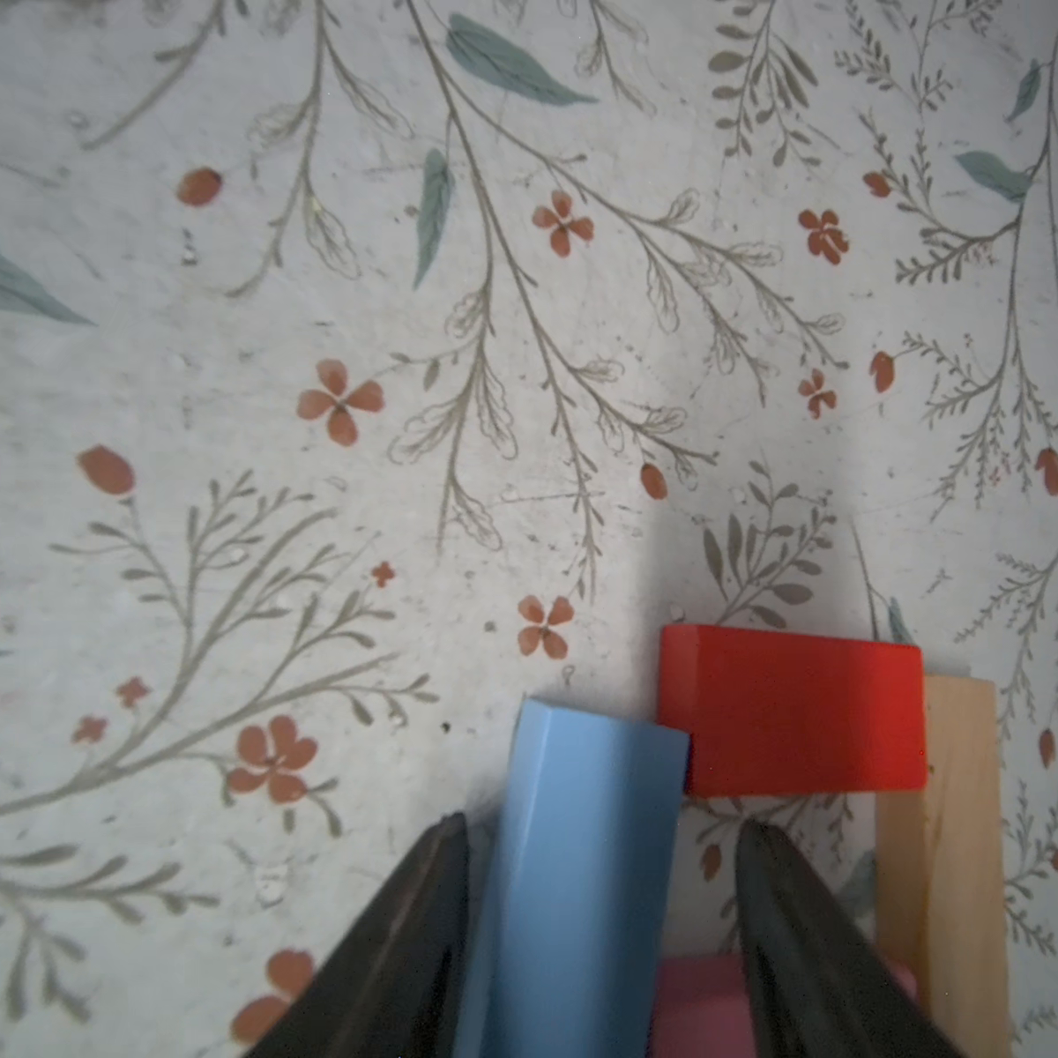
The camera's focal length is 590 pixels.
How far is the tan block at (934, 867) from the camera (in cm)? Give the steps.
Physical size ≈ 2.8 cm
Opposite edges: (876, 870), (1003, 864)
Size in pixels = √((1003 - 876)² + (870 - 864)²) = 127 px
Distance = focal length · physical size / size in pixels = 590 · 2.8 / 127 = 13.0 cm
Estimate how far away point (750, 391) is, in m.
0.146
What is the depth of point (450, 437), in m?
0.115
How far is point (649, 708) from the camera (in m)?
0.122
